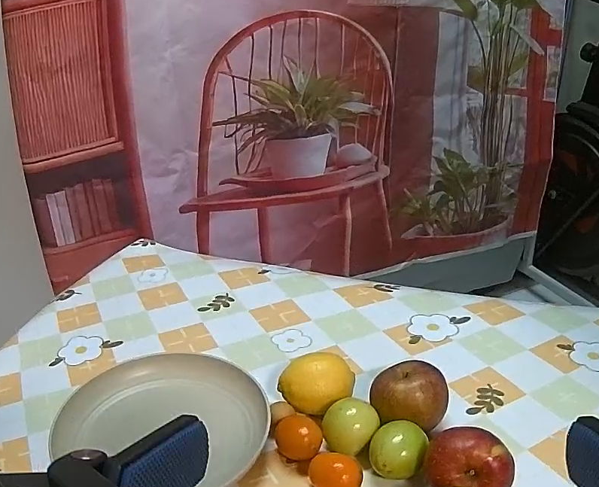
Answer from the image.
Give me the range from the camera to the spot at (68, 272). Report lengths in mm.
roughly 991 mm

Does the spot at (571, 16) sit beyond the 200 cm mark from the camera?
no

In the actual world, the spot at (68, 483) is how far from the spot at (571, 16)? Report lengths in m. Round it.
roughly 1.58 m

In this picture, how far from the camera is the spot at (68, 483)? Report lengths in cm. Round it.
roughly 8 cm

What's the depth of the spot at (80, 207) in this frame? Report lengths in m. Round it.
roughly 0.96 m

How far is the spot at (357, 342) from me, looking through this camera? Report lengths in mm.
roughly 584 mm

